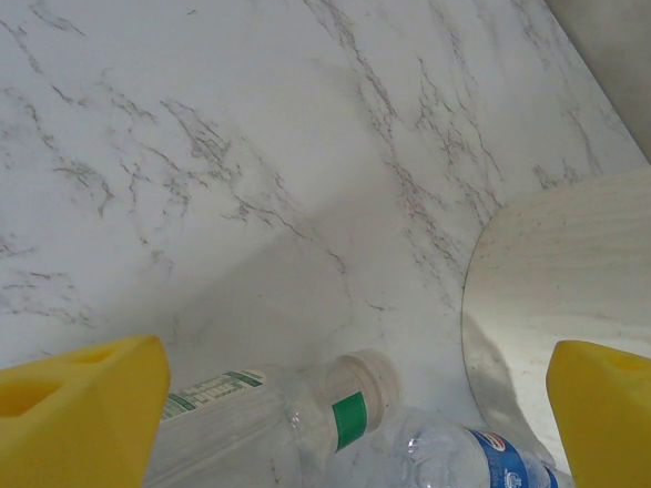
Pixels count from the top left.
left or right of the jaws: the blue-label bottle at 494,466 Right.
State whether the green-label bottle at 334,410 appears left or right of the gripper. Left.
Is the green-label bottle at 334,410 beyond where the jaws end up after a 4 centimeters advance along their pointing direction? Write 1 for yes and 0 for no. 1
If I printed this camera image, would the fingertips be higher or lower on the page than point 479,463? The fingertips are higher in the camera image.
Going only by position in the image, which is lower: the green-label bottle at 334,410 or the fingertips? In the image, the green-label bottle at 334,410 appears lower than the fingertips.
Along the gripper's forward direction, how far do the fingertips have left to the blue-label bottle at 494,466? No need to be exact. 8 centimeters.
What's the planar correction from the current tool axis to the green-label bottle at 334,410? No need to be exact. Left: 1 centimeter, down: 10 centimeters.
